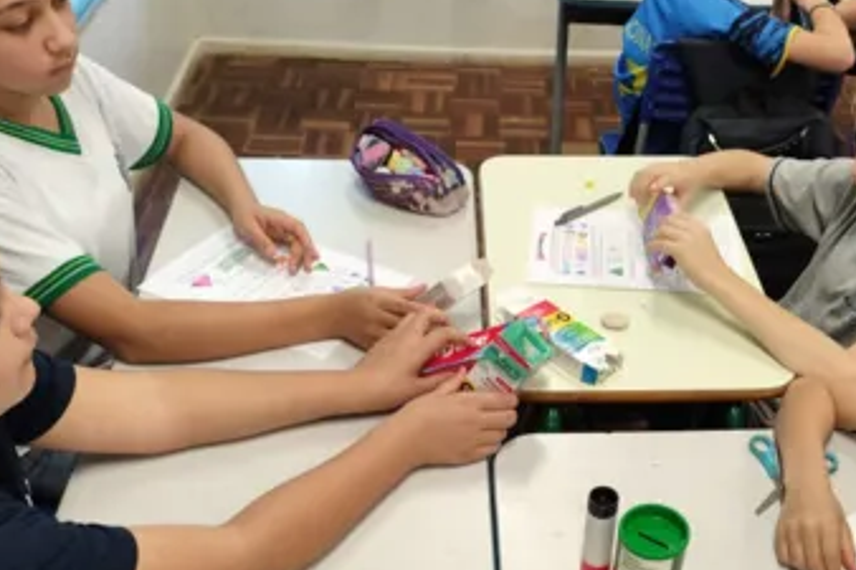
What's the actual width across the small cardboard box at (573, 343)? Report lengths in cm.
5.6 cm.
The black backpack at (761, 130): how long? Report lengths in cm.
41.0 cm.
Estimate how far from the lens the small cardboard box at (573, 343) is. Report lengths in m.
1.605 m.
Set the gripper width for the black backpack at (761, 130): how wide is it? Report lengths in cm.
25.0 cm.
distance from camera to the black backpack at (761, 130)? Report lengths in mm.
2187 mm.
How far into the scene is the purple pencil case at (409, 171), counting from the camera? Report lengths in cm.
193.8 cm.
